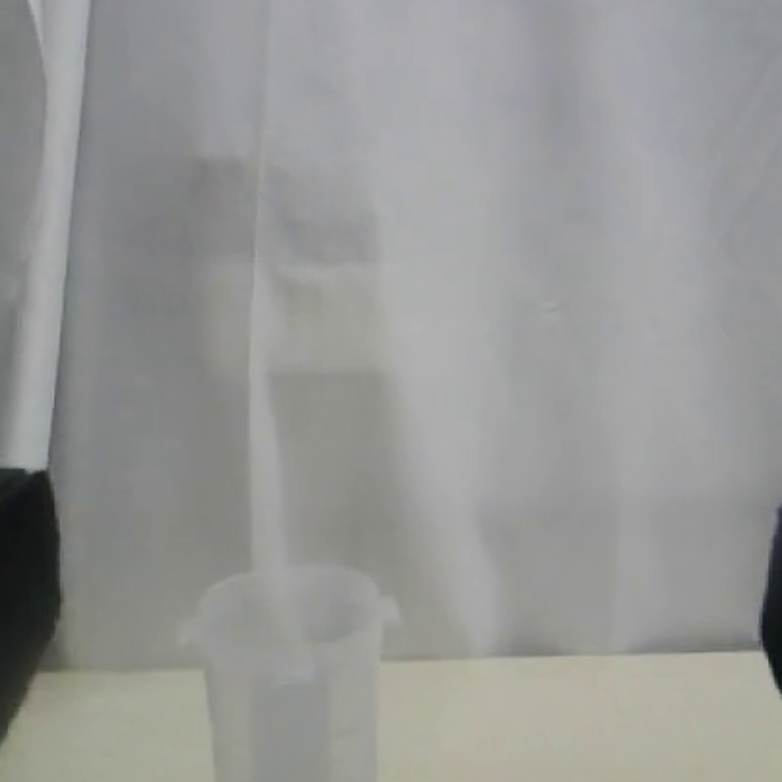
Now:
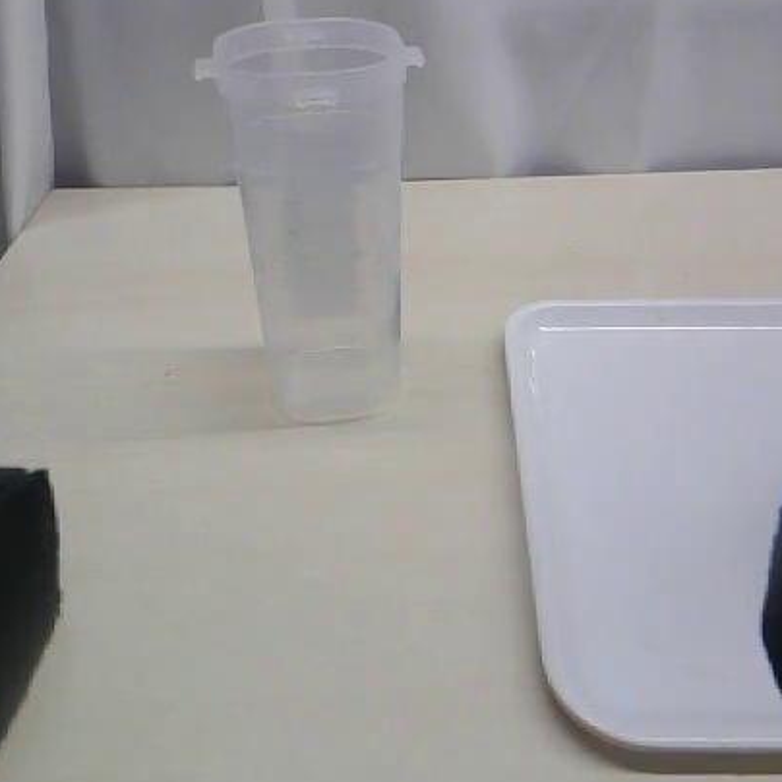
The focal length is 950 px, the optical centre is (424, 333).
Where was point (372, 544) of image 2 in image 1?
out of view
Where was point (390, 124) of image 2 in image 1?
[366, 683]
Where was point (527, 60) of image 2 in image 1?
[500, 546]
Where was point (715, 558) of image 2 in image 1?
out of view
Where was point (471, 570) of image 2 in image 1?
out of view
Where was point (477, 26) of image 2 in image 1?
[451, 515]
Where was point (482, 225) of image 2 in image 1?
[460, 720]
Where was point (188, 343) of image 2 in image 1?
out of view
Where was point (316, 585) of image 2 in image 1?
out of view
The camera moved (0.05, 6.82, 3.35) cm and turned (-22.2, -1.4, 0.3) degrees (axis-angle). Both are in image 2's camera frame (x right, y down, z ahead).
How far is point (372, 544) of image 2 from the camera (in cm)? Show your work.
Match in image 1: out of view, so can't triangulate
Estimated depth ~ 37.7 cm
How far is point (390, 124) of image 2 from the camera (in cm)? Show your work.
Match in image 1: (366, 683)
Lens distortion: small
With the camera's turn undone = (366, 683) rotated by (22.2, 1.4, -0.3) degrees = (393, 300)
Shift in y = 300 - 124 = 176 px
Pixels from centre = 300 - 333 = -33 px
Depth = (focal length * move down - pixels from centre * move ahead) / shift = (950 * 6.82 - (-33) * 3.35) / 176 = (6479 - (-110.55)) / 176 = 6589.55 / 176 = 37.4 cm
